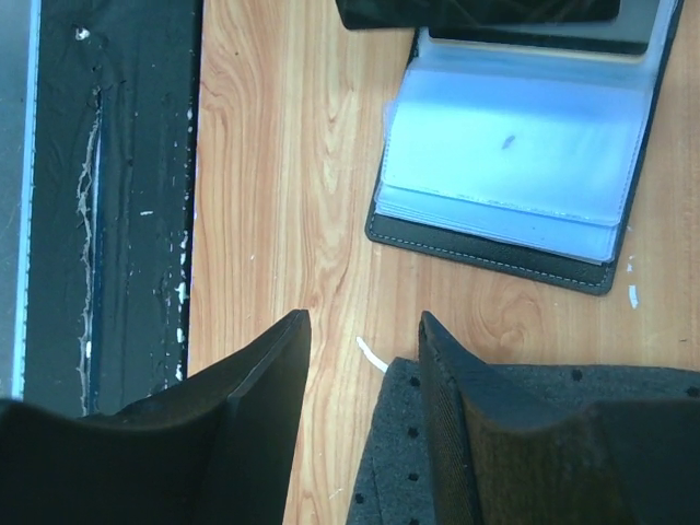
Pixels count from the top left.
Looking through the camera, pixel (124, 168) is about 27.7 cm away.
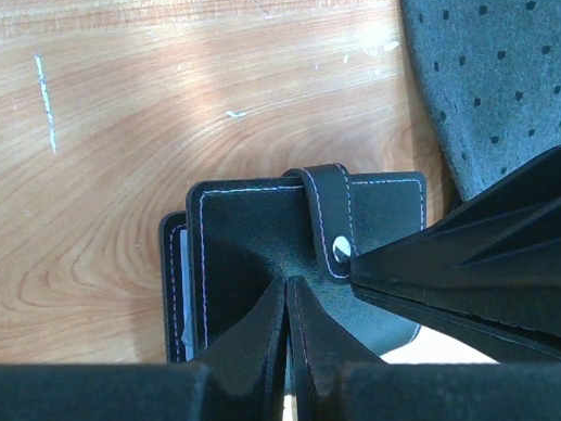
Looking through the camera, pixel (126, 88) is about 13.0 cm away.
